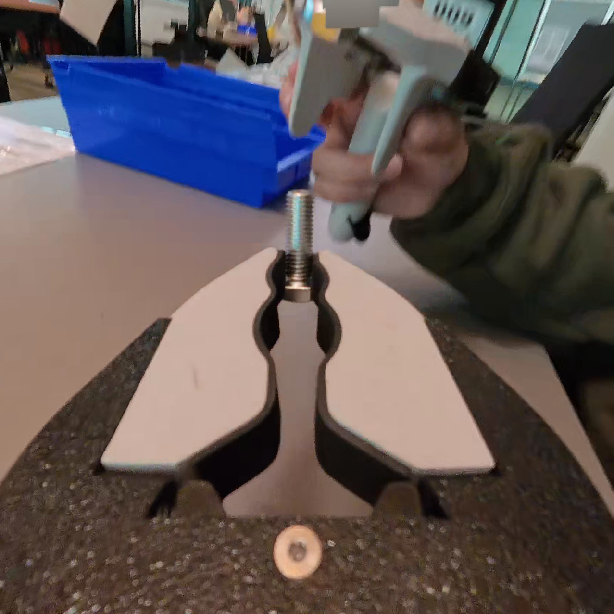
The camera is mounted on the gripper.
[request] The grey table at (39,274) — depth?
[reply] approx. 27.7 cm
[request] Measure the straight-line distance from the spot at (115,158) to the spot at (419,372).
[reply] approx. 50.8 cm
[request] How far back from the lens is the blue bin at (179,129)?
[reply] approx. 41.3 cm
